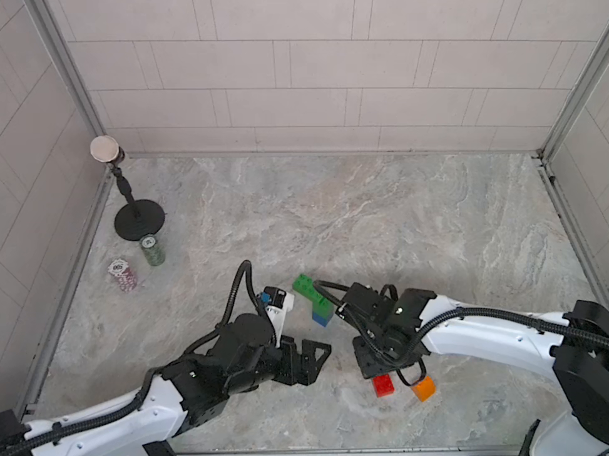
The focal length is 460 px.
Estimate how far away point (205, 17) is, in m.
0.956
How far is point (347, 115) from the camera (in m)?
1.163
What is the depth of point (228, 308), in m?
0.621
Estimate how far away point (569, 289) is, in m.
0.961
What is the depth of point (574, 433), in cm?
54.4
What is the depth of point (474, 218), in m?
1.083
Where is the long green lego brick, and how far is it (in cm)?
(302, 282), 87.1 cm
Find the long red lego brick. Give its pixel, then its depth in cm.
(383, 386), 82.1 cm
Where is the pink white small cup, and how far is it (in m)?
(126, 278), 0.924 m
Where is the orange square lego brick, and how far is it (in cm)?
(426, 389), 82.6 cm
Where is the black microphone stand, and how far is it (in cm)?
(142, 220), 106.0 cm
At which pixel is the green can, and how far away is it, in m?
(155, 253), 0.964 m
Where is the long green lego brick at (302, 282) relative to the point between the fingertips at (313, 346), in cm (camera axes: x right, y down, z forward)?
-2.0, -10.0, 6.6
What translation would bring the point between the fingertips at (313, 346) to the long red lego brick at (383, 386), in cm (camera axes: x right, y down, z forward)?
12.6, 7.7, 1.6
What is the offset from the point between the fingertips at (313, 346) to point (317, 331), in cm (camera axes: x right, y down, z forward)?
0.8, 0.3, 9.6
